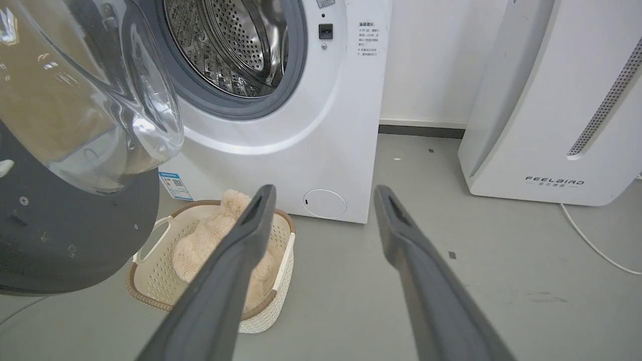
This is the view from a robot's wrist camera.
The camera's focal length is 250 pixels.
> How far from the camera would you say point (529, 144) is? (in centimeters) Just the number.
57.6
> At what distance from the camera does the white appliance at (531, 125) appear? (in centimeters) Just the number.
54.4
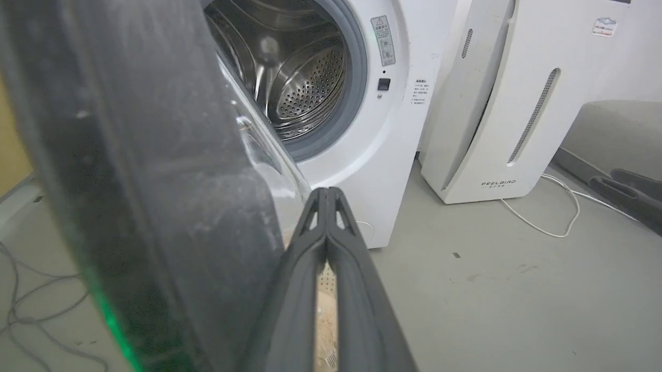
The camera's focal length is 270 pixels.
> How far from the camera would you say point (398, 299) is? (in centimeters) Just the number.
66.4
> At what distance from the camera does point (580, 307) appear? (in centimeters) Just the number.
66.4
